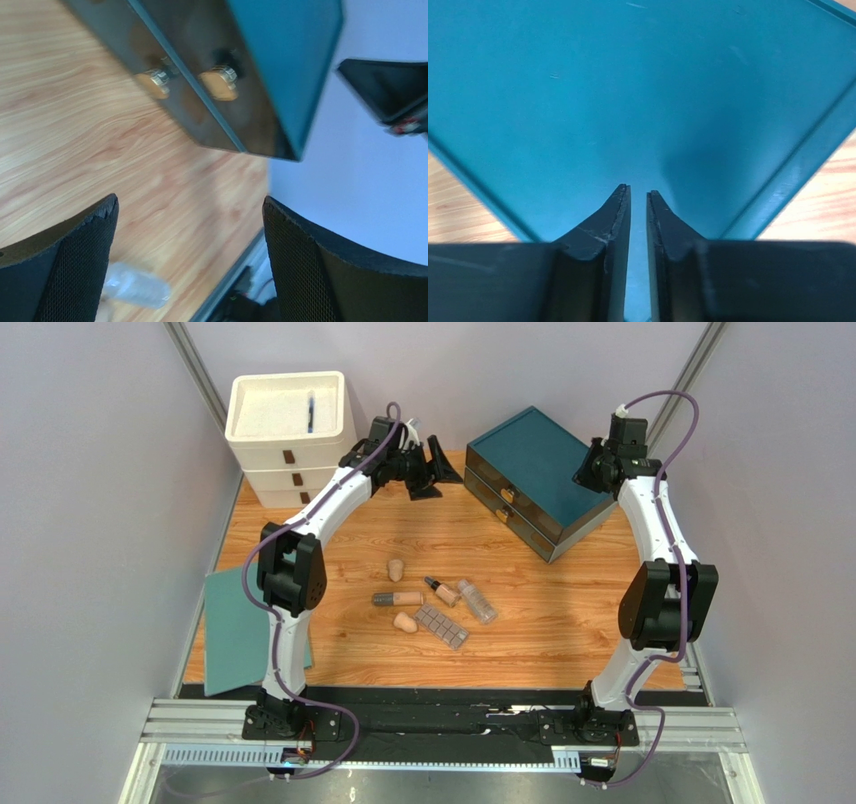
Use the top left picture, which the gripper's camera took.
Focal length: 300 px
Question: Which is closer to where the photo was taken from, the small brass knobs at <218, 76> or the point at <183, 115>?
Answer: The small brass knobs at <218, 76>.

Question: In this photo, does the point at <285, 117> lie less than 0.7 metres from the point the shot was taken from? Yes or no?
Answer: Yes.

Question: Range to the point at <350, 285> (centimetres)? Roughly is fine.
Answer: 7 centimetres.

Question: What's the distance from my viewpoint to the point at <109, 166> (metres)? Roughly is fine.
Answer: 0.33 metres.

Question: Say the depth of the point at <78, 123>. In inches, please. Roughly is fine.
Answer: 11 inches.

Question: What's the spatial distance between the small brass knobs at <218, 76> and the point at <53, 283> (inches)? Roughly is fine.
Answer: 8 inches.

